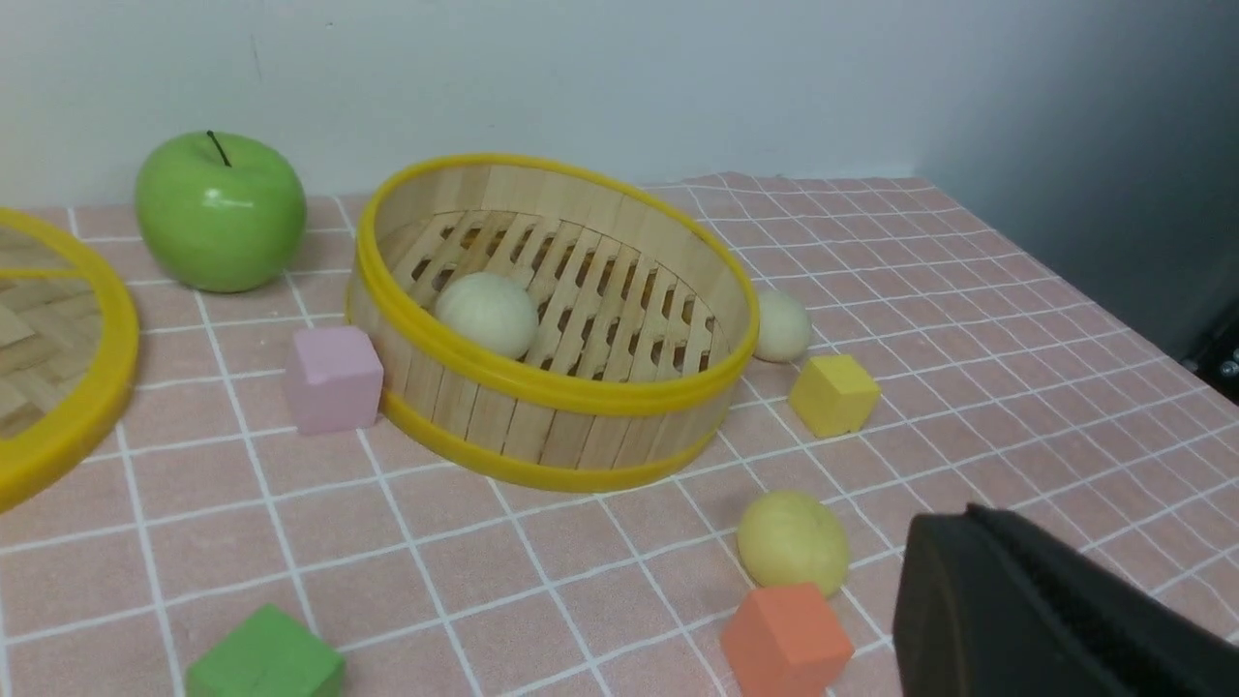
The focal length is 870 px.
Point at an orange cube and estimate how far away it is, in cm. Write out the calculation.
Position in the image: (789, 650)
Edge pixels: (732, 667), (836, 619)
Apparent size = sqrt((836 - 732)^2 + (667 - 619)^2) = 115 px
Real size: about 4.9 cm
Distance = focal length * real size / apparent size = 870 * 4.9 / 115 = 37.1 cm
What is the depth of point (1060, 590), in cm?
9.5
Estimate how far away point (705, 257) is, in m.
0.544
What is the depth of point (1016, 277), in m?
0.810
